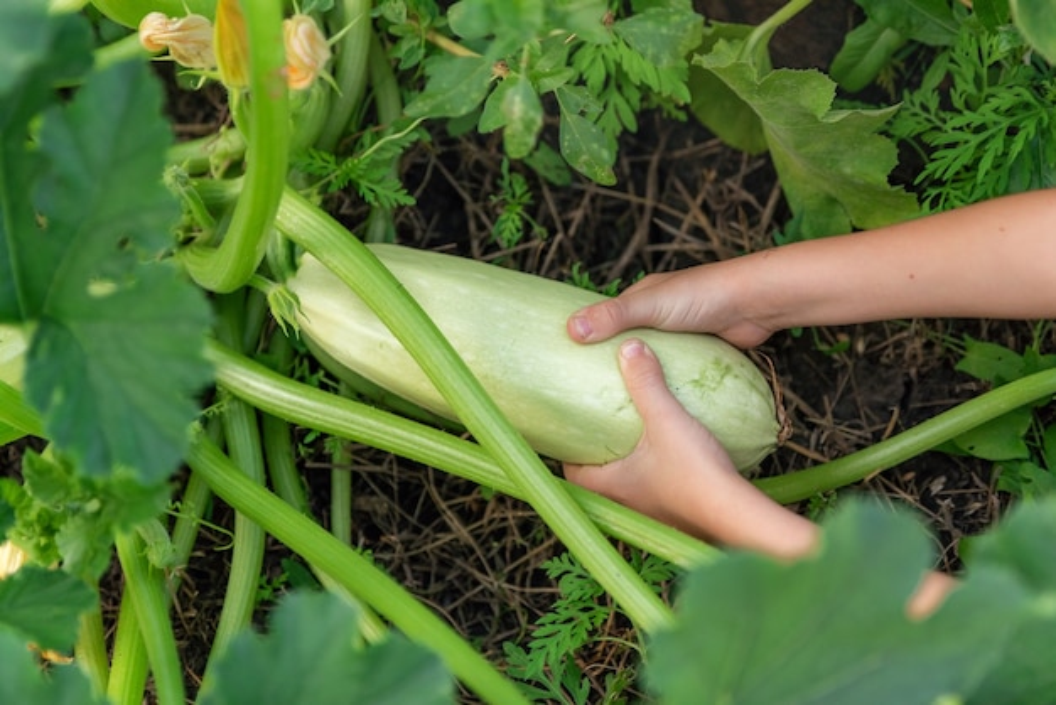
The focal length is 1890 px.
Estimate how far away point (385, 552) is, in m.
1.179
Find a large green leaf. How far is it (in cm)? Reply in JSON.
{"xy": [817, 145], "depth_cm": 104.6}
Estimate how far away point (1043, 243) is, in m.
0.977
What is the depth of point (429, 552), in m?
1.176
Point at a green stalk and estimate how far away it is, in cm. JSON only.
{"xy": [431, 451], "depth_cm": 98.0}
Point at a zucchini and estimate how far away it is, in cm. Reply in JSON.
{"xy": [535, 356], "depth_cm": 101.1}
